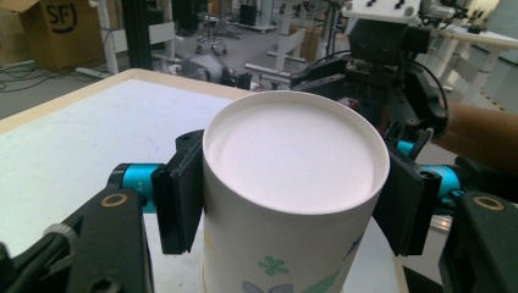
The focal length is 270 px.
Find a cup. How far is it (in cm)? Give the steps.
Pixel: (292, 202)
Edges: (205, 192), (379, 192)
Size in pixels = 379 − 205 = 174 px
Physical size ≈ 5.1 cm
Distance from the camera = focal length × physical size ÷ size in pixels = 270 × 5.1 ÷ 174 = 7.9 cm
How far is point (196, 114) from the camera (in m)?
0.470
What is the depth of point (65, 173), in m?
0.305
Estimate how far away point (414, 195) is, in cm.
7.6
